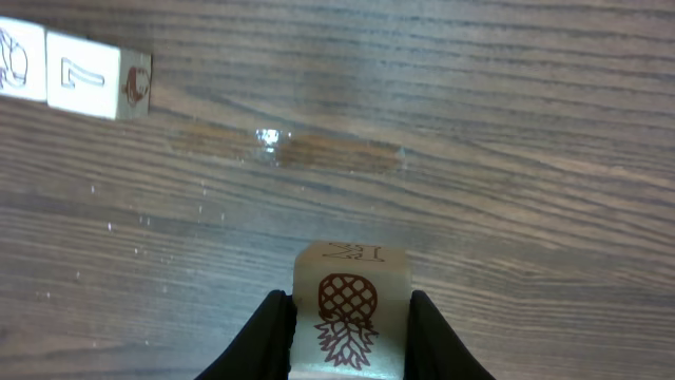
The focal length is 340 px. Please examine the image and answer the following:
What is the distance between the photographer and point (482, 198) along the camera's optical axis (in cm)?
19.8

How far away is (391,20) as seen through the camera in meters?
0.169

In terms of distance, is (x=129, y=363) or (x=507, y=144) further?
(x=129, y=363)

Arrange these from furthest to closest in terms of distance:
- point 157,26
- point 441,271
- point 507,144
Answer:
1. point 441,271
2. point 507,144
3. point 157,26

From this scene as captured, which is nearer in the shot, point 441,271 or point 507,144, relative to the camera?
point 507,144

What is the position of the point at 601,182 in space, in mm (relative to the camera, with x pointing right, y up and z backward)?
(154, 5, -198)

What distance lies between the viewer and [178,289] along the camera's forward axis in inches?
8.16

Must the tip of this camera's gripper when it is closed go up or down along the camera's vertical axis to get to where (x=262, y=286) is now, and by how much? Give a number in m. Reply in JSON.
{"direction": "down", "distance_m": 0.025}

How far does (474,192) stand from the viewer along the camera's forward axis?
197mm

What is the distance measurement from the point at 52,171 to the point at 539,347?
1.043ft

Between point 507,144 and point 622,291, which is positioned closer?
point 507,144

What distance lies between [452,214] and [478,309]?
0.228 feet

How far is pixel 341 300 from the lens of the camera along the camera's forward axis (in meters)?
0.090

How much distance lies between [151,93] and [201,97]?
0.084ft

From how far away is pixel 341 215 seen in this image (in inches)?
7.79

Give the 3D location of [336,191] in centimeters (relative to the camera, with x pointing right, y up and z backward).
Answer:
(-0.1, 0.0, -19.3)

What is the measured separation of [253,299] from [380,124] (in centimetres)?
13.0

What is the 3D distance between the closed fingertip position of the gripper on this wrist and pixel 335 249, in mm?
18

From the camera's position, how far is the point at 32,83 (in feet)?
0.469

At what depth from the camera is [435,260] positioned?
0.683 feet

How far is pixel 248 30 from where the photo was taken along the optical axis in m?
0.168

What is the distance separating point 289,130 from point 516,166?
0.129 m

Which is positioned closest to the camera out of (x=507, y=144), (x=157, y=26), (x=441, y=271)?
(x=157, y=26)

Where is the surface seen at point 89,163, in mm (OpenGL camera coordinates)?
(-135, 15, -183)

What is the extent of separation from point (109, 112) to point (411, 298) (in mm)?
147

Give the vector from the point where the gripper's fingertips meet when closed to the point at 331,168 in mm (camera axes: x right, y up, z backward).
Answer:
(-3, 46, -94)

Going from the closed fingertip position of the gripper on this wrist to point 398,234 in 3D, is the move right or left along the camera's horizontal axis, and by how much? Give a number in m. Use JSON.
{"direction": "right", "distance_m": 0.036}
